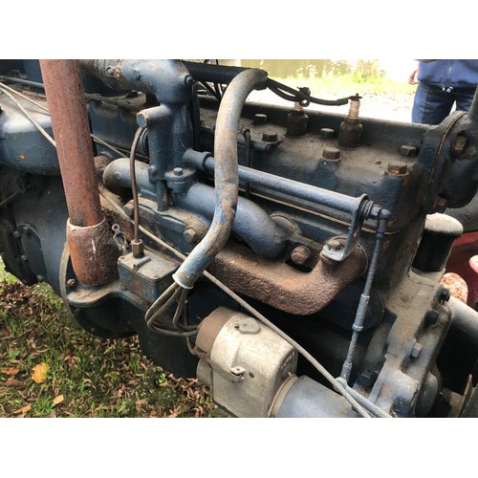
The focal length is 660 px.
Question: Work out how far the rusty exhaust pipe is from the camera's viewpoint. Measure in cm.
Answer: approx. 107.7 cm

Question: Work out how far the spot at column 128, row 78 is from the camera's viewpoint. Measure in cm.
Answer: approx. 107.1 cm

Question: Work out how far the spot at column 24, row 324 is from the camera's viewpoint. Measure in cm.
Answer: approx. 152.1 cm

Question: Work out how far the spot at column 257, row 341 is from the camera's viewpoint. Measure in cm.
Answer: approx. 102.1 cm

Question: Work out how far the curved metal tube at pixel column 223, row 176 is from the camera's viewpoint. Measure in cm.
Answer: approx. 97.8 cm

